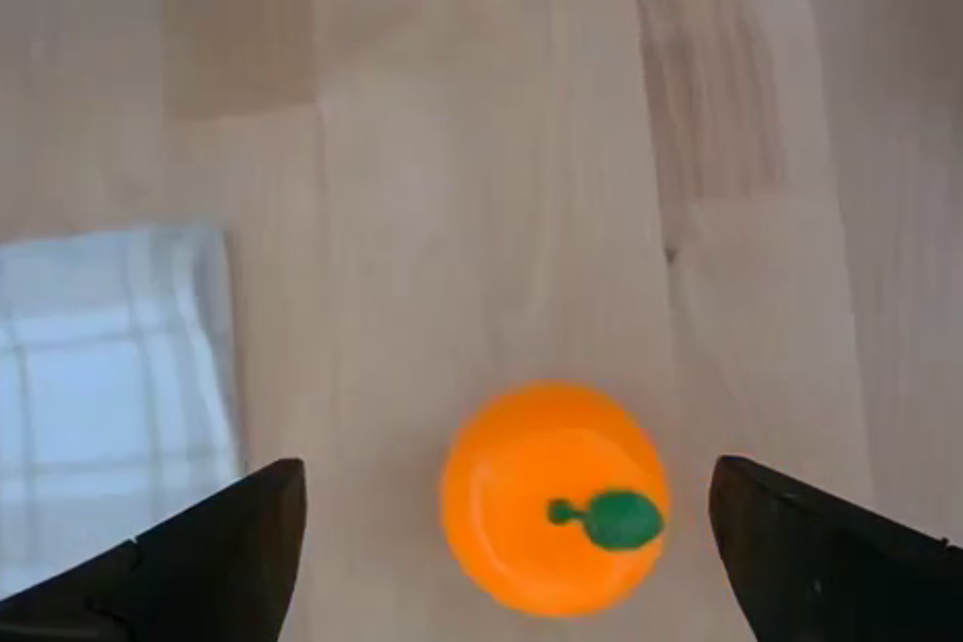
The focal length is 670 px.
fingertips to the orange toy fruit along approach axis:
22 mm.
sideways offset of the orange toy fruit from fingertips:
Right: 14 mm.
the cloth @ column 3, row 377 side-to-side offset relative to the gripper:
Left: 133 mm.
